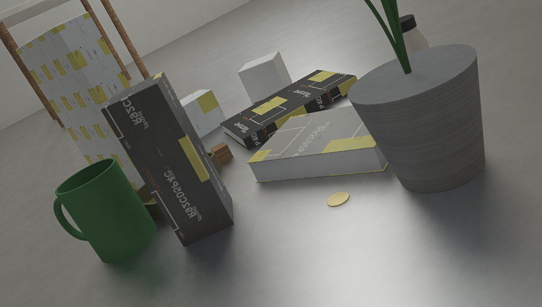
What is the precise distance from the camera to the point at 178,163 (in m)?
0.540

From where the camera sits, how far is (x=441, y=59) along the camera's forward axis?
0.446 meters

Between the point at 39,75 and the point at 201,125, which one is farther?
the point at 201,125

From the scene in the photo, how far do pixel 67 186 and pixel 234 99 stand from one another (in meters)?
0.538

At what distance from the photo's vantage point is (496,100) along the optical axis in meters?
0.570

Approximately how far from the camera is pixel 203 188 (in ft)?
1.817

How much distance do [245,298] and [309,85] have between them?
0.516 meters

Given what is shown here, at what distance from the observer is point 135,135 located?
524 mm

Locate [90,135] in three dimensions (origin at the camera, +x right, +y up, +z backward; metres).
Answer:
(-0.311, 0.030, -0.834)

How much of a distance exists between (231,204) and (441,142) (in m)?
0.287

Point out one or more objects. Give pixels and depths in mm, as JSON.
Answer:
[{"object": "mug", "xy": [105, 211], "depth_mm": 596}, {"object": "book", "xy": [318, 148], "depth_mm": 583}, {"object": "coin", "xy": [338, 199], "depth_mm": 520}, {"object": "cube", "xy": [222, 152], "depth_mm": 769}]

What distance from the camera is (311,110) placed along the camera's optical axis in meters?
0.800

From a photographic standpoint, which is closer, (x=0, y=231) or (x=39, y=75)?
(x=39, y=75)

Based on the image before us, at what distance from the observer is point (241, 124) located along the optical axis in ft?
2.769

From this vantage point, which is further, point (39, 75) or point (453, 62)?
point (39, 75)

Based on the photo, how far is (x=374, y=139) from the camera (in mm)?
463

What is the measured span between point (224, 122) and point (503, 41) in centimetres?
48.1

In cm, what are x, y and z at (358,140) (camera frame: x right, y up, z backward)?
(10.0, 1.5, -55.5)
